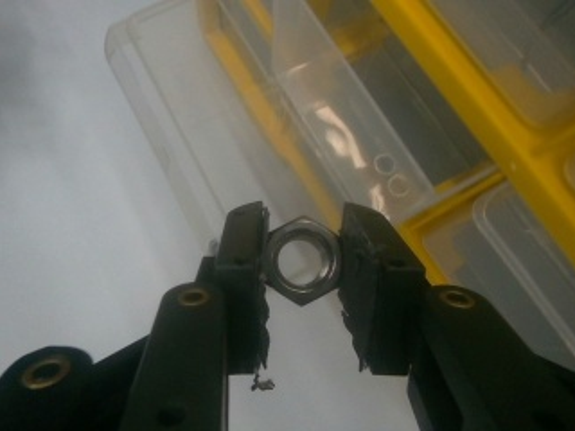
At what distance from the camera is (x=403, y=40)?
14.4 cm

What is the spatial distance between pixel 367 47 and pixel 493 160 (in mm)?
140

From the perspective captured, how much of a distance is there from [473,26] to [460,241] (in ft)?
0.317

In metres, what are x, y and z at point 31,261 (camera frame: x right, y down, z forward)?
(-0.211, 0.038, 0.308)

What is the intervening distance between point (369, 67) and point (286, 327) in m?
0.200

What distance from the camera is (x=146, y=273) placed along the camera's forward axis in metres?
0.313

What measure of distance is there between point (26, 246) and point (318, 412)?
271 millimetres

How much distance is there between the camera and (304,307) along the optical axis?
31.6 centimetres

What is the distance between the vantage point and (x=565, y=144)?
0.385 feet

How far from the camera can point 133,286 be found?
310 mm

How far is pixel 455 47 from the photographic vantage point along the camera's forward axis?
133 mm

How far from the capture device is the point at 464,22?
129 mm

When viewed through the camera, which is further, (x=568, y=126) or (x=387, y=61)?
(x=387, y=61)

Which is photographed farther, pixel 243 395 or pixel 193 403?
pixel 243 395

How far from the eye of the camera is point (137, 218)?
0.325 metres

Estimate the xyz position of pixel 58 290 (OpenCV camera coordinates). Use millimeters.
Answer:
(-186, 61, 304)

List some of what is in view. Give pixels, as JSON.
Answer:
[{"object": "pulled-out drawer", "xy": [306, 135]}]

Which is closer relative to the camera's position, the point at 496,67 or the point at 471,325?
the point at 471,325
